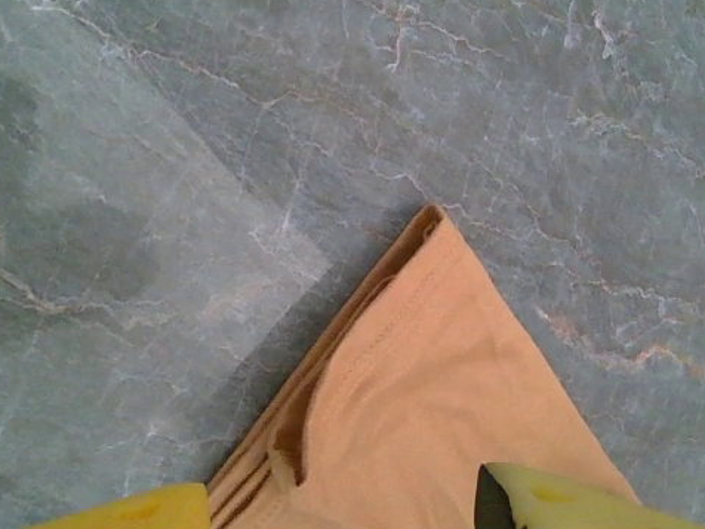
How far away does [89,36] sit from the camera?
145 mm

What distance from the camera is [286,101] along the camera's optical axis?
0.578 feet

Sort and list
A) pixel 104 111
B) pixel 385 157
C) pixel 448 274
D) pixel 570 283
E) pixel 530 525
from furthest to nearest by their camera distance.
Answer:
pixel 570 283, pixel 448 274, pixel 385 157, pixel 104 111, pixel 530 525

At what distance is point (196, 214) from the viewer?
6.61 inches

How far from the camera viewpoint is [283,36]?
0.565 ft

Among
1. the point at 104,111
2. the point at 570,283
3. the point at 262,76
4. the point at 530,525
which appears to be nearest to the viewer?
the point at 530,525

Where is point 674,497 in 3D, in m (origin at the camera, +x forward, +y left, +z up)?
(0.371, -0.205, -0.148)

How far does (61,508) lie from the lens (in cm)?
16.3

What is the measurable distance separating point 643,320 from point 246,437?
0.732ft

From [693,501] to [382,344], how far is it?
12.03 inches

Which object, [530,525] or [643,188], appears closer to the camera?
[530,525]

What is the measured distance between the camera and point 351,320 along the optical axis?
203 millimetres

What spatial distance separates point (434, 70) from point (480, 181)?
0.152 ft

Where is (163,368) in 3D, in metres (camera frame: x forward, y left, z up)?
(0.171, 0.056, -0.031)

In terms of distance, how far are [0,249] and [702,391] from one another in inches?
15.07

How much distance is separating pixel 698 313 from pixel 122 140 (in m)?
0.325

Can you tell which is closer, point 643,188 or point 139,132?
point 139,132

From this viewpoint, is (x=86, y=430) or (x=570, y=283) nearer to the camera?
(x=86, y=430)

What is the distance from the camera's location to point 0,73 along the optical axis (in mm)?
136

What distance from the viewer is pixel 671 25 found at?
0.890 feet

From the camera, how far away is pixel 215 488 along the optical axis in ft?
0.611

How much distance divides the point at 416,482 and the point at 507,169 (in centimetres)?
13.2

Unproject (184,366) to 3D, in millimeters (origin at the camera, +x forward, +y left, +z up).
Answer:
(175, 51, -31)
